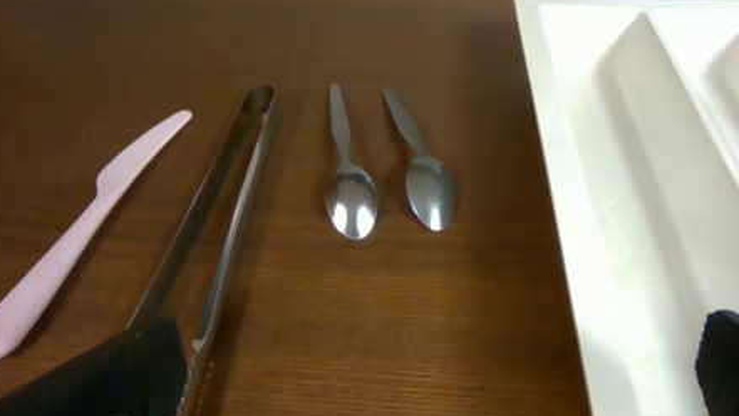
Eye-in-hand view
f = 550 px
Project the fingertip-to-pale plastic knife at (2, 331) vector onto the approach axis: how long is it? 10.7 cm
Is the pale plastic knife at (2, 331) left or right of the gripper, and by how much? 19.5 cm to the left
